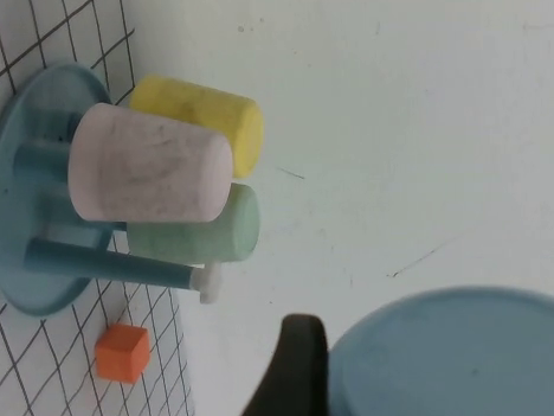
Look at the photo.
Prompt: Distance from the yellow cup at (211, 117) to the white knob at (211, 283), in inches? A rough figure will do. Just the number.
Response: 5

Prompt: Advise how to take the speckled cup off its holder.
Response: Grip gently and lift it straight off

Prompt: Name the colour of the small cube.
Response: The small cube is orange.

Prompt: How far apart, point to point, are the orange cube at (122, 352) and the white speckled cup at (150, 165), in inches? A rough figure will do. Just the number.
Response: 11

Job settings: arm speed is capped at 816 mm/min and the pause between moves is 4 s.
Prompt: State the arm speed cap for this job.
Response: 816 mm/min

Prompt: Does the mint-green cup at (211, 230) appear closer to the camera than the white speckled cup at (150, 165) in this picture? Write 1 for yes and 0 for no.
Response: 0

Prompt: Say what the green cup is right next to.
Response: The green cup is next to the pale speckled cup.

